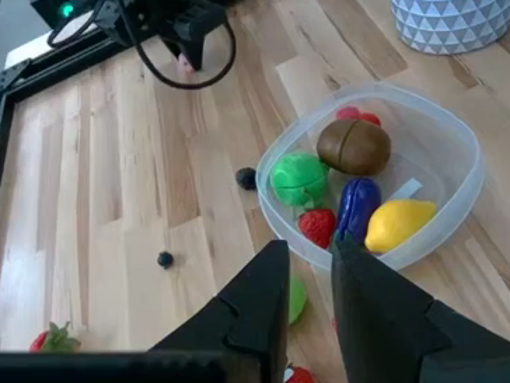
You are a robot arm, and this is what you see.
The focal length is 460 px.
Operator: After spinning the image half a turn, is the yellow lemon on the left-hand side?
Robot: yes
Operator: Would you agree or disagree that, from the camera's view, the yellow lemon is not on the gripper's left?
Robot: agree
